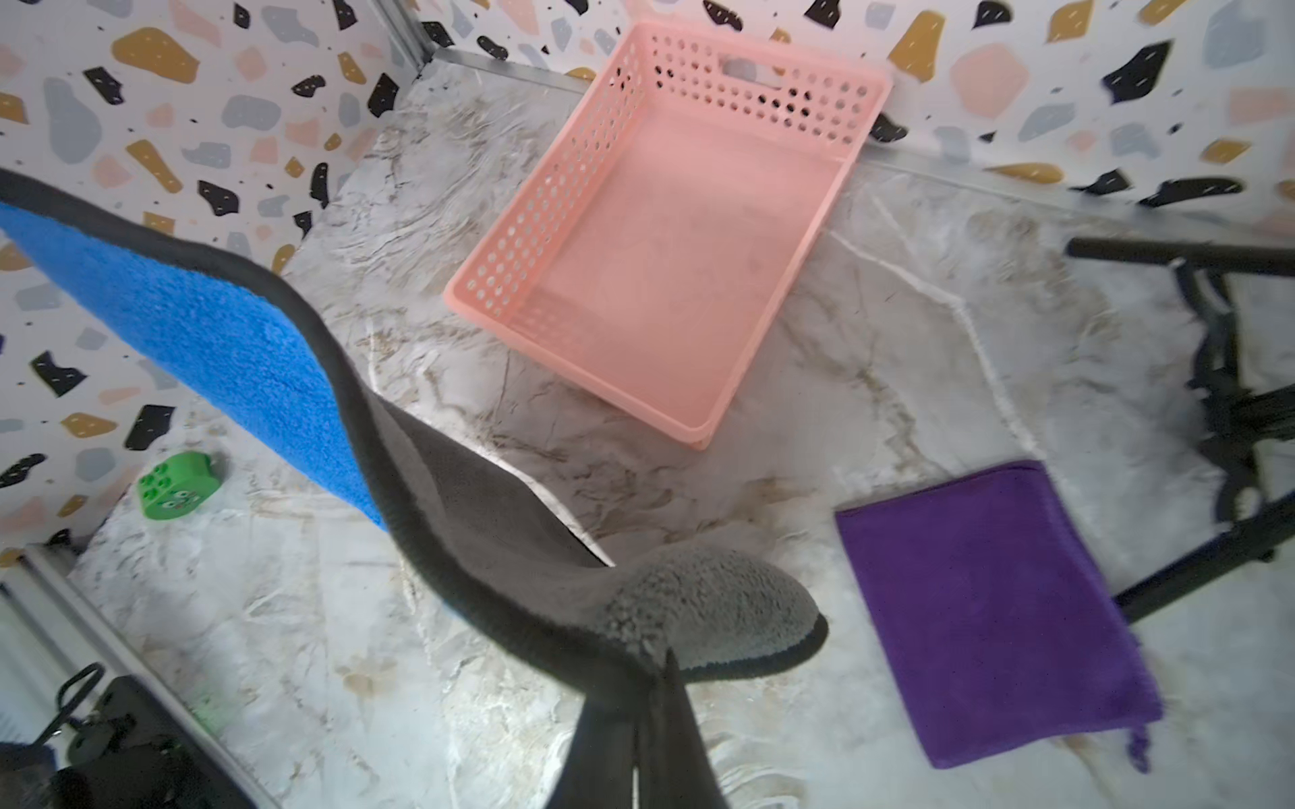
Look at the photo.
(1) What's bigger in reality, the purple terry dishcloth @ (x=1009, y=644) or the green toy @ (x=177, y=484)?
Solution: the purple terry dishcloth
(2) quick one: does the green toy @ (x=177, y=484) move right or left to get to the pink basket @ (x=631, y=271)?
Solution: right
(3) Would a person carrying the purple terry dishcloth @ (x=1009, y=644) over to the pink basket @ (x=631, y=271) have to move it toward the right or the left side of the photo?
Solution: left
